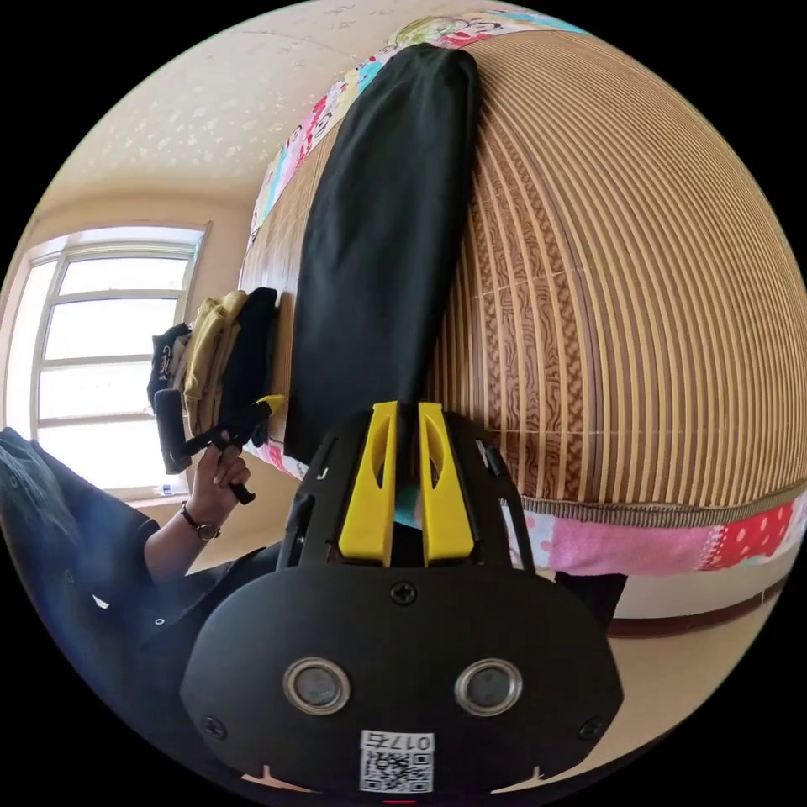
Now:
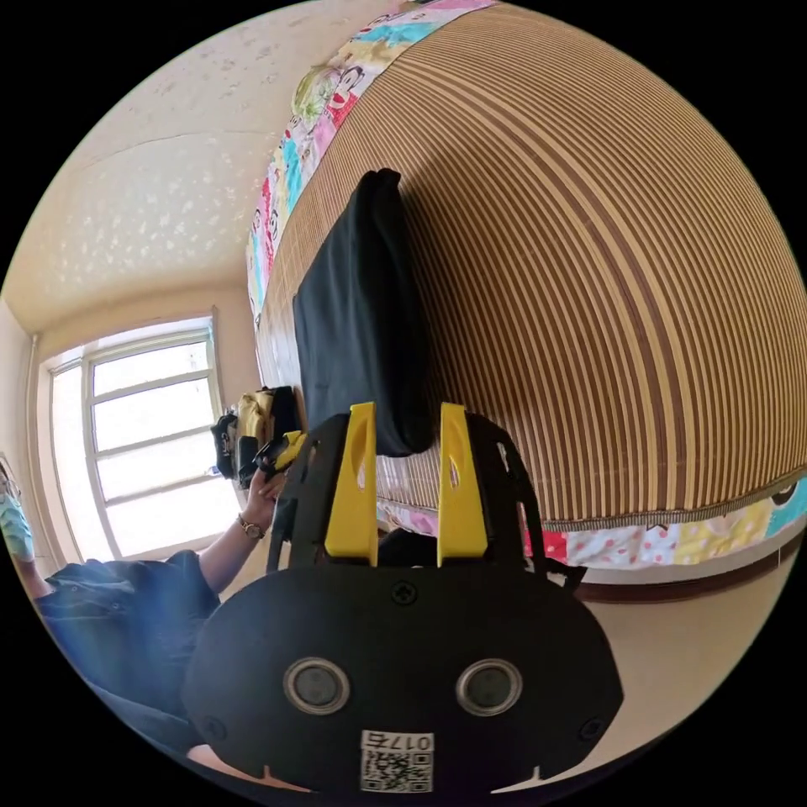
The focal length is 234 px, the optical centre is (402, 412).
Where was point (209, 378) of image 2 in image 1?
[179, 300]
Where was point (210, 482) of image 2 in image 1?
[147, 420]
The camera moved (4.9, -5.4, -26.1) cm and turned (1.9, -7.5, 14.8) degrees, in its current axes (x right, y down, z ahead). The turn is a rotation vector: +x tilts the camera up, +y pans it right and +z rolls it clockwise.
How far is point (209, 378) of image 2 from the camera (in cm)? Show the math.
Same point in image 1: (179, 300)
Lens distortion: too large to triangulate
Depth by eye: about 161.4 cm
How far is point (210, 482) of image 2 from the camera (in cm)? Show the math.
Same point in image 1: (147, 420)
Lens distortion: too large to triangulate
Depth by eye: about 150.5 cm
